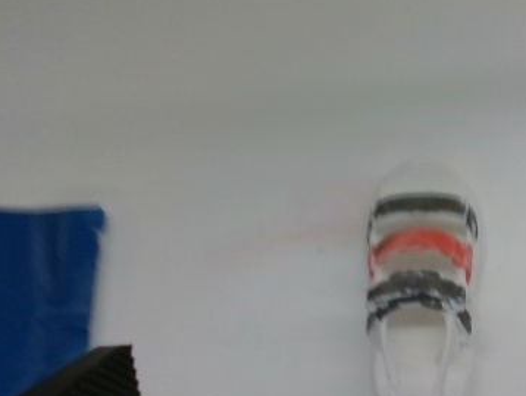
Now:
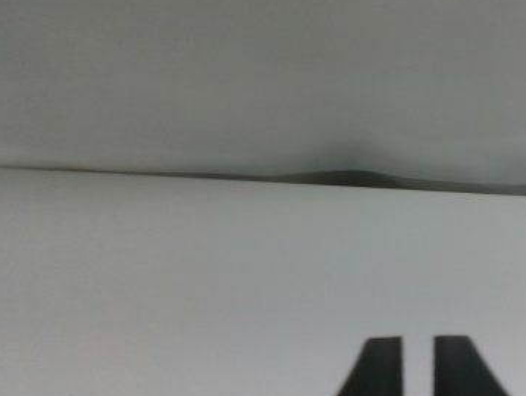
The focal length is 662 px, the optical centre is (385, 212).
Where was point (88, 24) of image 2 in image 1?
out of view
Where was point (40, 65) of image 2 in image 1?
out of view
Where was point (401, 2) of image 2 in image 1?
out of view
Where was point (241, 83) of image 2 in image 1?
out of view
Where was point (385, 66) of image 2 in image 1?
out of view
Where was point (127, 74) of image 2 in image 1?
out of view
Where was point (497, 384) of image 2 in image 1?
on the gripper
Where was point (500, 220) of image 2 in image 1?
out of view
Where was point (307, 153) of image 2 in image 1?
out of view
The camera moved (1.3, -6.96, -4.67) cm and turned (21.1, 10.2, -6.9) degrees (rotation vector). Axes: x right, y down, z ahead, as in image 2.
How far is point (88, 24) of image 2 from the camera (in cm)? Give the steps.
Same point in image 1: out of view, so can't triangulate
Depth by eye ~ 41.0 cm
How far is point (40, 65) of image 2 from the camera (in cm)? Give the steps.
Same point in image 1: out of view, so can't triangulate
Depth by eye ~ 44.4 cm
